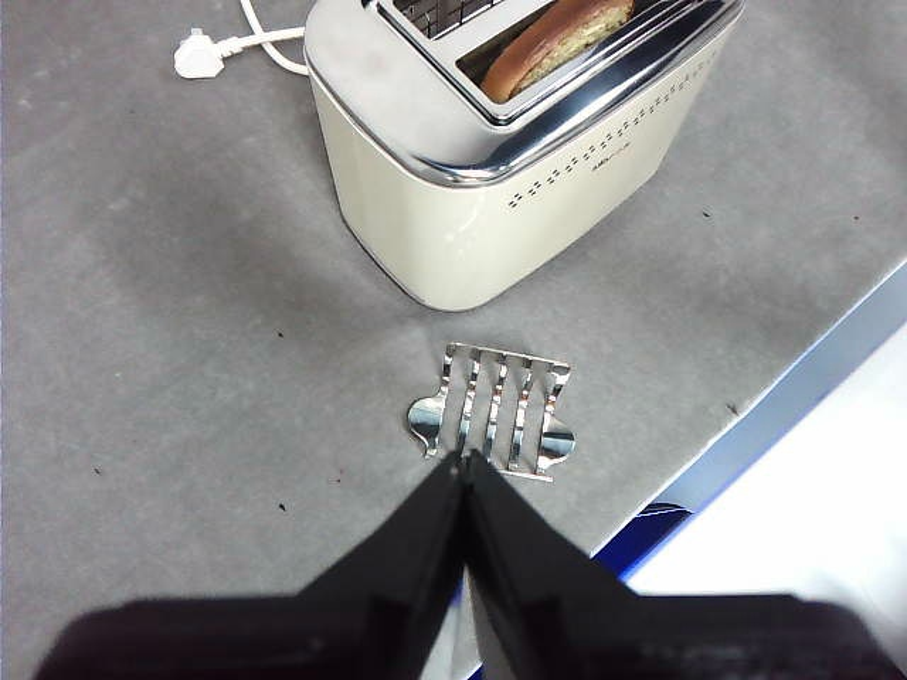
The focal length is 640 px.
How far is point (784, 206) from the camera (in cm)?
53.4
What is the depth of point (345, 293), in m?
0.484
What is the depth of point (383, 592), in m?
0.078
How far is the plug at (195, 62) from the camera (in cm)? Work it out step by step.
Physical size ≈ 3.8 cm
Edge pixels: (184, 76), (213, 42)
Size in the image = √((213 − 184)² + (76 − 42)²) = 45 px
Distance from the camera = focal length × physical size / size in the image = 640 × 3.8 / 45 = 54.0 cm
